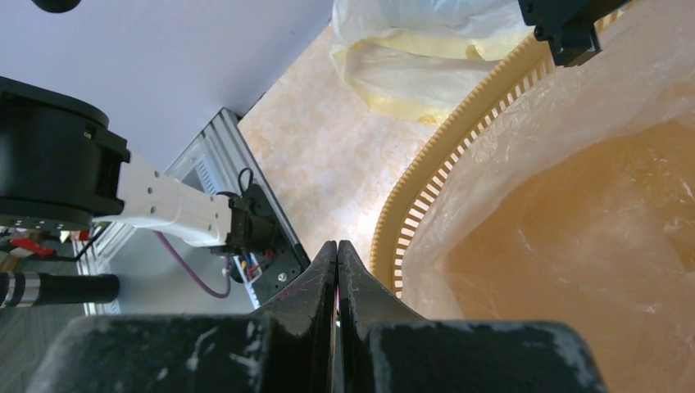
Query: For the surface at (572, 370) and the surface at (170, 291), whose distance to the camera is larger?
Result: the surface at (170, 291)
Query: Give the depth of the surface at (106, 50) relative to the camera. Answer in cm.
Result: 55.1 centimeters
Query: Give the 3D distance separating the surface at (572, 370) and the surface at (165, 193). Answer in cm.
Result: 38.9 centimeters
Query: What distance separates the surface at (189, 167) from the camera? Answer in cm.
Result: 76.1 centimeters
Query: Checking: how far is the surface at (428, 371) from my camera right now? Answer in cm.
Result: 3.1 centimeters
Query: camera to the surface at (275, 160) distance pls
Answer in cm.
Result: 64.6 centimeters
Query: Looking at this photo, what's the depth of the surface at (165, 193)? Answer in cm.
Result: 36.0 centimeters
